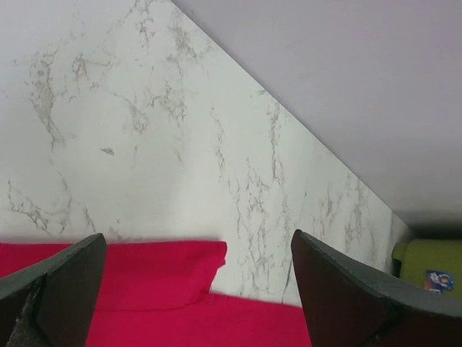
How far is it, along the gripper's heading, from the fingertips to the crimson cloth at (167, 339)?
Answer:
approx. 17 millimeters
Side offset from my fingertips to the crimson cloth at (167, 339)?
Answer:
left 31 millimeters
